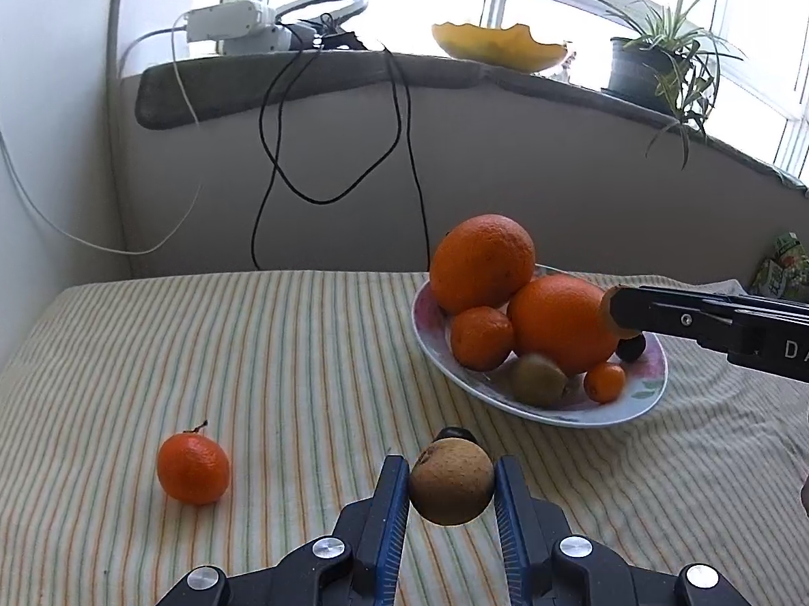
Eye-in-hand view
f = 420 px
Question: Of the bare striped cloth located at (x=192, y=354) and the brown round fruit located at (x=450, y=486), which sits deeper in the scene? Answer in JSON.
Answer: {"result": "bare striped cloth"}

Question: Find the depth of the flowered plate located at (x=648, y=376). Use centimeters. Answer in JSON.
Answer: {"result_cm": 25.8}

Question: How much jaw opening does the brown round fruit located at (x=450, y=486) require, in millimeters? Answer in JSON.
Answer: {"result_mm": 23}

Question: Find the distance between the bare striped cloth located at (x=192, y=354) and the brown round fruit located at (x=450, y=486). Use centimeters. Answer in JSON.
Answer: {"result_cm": 22.7}

